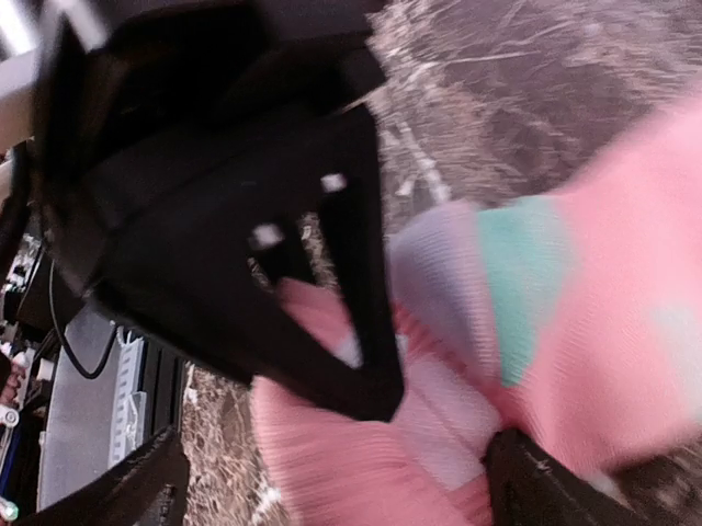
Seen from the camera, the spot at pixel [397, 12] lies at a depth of 9.9 inches.
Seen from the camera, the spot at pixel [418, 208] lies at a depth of 6.2 inches.
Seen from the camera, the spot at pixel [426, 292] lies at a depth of 4.1 inches.
